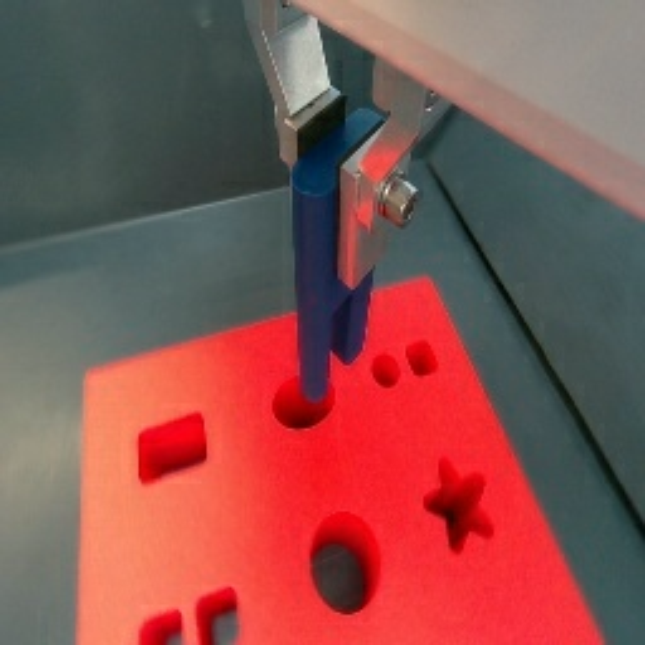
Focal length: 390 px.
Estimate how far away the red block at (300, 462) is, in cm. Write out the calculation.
Actual span ≈ 23.7 cm
Edges: (84, 462), (517, 462)
Span in the image = 517 − 84 = 433 px
Depth = focal length × actual span / span in the image = 390 × 23.7 / 433 = 21.3 cm
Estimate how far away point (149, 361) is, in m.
0.235
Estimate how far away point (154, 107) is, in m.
0.319
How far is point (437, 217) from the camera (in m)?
0.387
